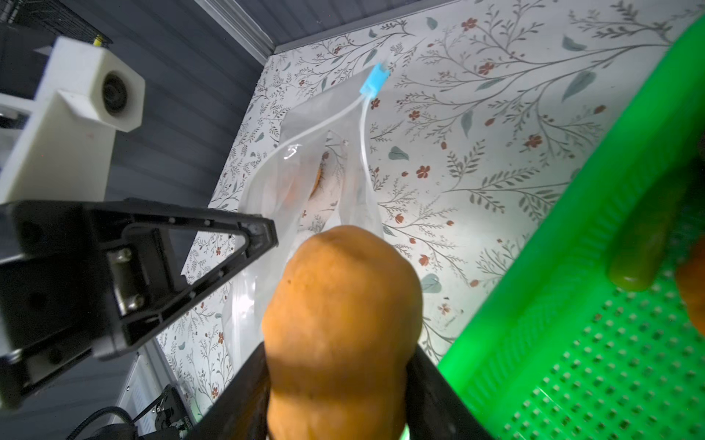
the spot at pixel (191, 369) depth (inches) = 18.3
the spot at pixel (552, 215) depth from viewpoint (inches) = 5.7
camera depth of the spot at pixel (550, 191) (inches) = 8.8
